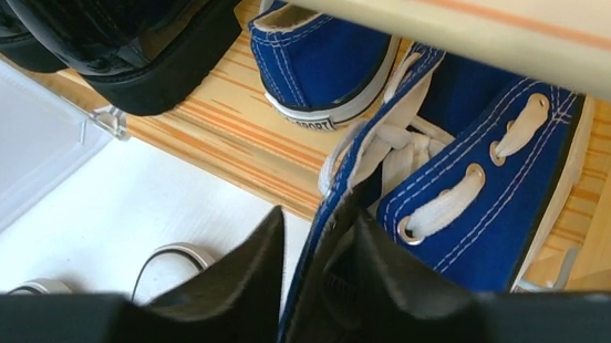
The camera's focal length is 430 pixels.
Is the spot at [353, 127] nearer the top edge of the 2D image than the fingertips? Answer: Yes.
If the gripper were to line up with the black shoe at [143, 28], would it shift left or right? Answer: Hmm, left.
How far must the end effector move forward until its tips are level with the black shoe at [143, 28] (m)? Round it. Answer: 0.11 meters in the pointing direction.
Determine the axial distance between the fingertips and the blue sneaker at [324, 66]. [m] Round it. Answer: Something like 0.07 meters.
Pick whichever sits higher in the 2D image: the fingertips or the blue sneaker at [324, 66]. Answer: In the 2D image, the blue sneaker at [324, 66] appears higher than the fingertips.
